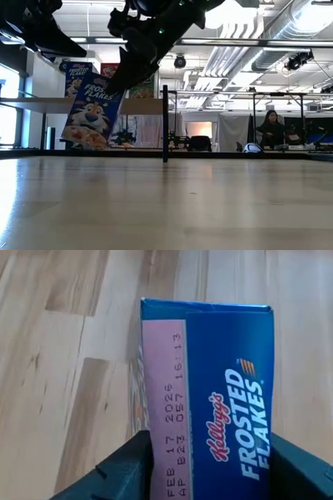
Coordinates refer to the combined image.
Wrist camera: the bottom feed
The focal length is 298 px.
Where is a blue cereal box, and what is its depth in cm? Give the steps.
Pixel: (211, 410)
Opposite edges: (149, 419), (271, 419)
Size in the image = 271 - 149 = 122 px
Actual size: about 3.6 cm
Depth = focal length * actual size / size in the image = 298 * 3.6 / 122 = 8.8 cm
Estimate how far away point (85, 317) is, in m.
0.264
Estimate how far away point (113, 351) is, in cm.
25.7
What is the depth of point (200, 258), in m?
0.306
